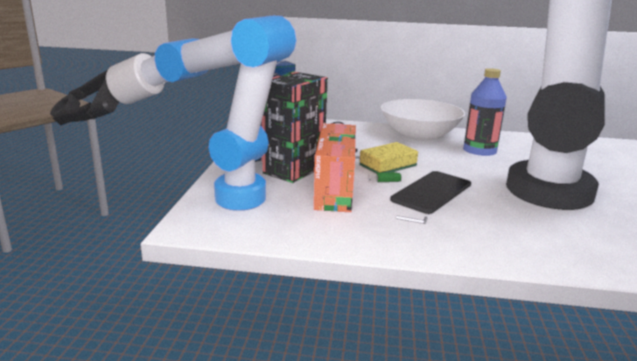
Between the bottle at column 486, row 116 and the spot at pixel column 263, row 152, the one more in the foreground is the spot at pixel column 263, row 152.
Relative to the camera, the plug at column 385, row 177 sits at a depth of 873 mm.
Comparing the bowl at column 423, row 114 and the box at column 335, row 168, the more distant object is the bowl.
Depth comparison of the spot at pixel column 235, row 164 and the spot at pixel column 425, row 80: the farther is the spot at pixel column 425, row 80.
The camera sees the spot at pixel column 138, row 74 at a depth of 828 mm.
